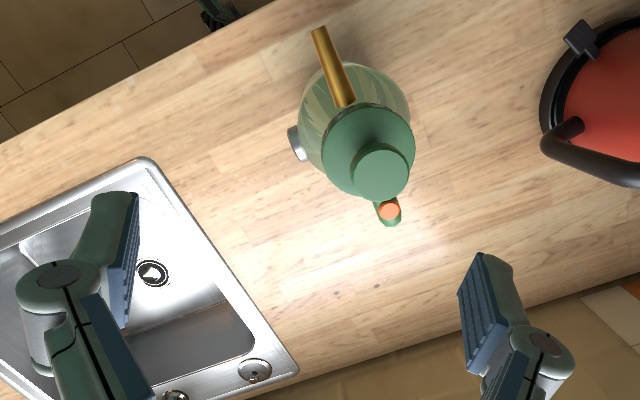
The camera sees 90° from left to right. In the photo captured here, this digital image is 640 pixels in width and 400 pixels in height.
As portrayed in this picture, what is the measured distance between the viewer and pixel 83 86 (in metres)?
1.25

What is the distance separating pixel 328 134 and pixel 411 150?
0.201 feet

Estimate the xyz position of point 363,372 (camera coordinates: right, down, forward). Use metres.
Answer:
(0.084, 0.335, 0.626)

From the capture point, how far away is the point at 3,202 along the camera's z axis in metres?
0.47

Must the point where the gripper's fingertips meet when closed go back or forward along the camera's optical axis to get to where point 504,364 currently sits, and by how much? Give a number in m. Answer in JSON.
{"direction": "back", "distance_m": 0.045}

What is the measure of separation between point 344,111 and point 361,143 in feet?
0.09

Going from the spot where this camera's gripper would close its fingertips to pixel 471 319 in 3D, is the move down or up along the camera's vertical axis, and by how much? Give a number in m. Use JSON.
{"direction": "down", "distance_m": 0.022}

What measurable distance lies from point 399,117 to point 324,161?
0.06 m

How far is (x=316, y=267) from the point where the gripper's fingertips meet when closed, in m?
0.43

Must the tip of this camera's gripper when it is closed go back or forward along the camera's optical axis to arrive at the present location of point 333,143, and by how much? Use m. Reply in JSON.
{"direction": "forward", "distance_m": 0.103}

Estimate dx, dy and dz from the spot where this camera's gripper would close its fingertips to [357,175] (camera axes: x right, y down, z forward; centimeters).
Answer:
(2.5, -3.3, 6.9)

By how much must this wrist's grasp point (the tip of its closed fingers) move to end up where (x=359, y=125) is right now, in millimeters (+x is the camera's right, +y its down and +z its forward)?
(30, -70, 98)

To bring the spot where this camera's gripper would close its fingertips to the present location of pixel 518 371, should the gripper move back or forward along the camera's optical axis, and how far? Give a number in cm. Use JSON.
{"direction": "back", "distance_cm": 4.9}

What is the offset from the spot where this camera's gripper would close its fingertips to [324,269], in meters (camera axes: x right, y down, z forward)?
(0.010, 0.099, 0.418)

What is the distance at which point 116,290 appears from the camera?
0.08 metres

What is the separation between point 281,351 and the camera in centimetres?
61.9

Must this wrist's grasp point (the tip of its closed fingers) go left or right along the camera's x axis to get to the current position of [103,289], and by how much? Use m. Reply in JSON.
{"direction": "left", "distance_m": 0.051}

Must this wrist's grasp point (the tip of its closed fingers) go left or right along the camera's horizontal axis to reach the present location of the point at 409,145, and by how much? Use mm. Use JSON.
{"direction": "right", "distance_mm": 67}

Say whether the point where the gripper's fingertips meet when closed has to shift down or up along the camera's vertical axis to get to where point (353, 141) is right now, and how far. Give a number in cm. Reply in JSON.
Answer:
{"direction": "up", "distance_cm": 6.0}

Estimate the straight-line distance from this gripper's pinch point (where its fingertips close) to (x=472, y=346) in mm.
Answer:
63
